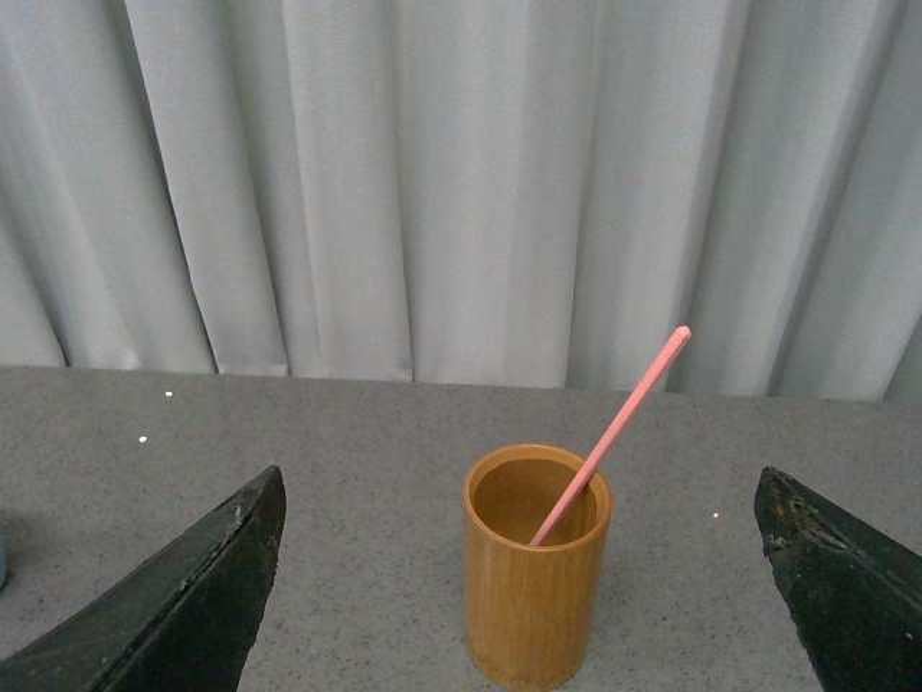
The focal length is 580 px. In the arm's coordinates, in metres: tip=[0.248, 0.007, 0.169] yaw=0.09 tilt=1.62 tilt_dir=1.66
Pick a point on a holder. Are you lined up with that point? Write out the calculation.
Holder: pixel (533, 581)
Where the gripper would land if it went straight down: below the picture
Offset right in the picture ~ 0.023 m
Offset up in the picture ~ 0.128 m
Picture right, in the arm's axes = (cos(yaw), sin(yaw)) = (cos(0.09), sin(0.09)) = (0.996, 0.090)
Picture up, in the arm's axes = (-sin(yaw), cos(yaw)) = (-0.090, 0.996)
Move = offset right * picture right + offset up * picture up = 0.023 * (0.996, 0.090) + 0.128 * (-0.090, 0.996) = (0.011, 0.130) m
Target = tip + move = (0.248, 0.007) + (0.011, 0.130) = (0.259, 0.137) m
Distance to move = sqrt(0.011**2 + 0.130**2) = 0.130 m
Lined up (within 0.02 m)? 0.130 >= 0.02, so no
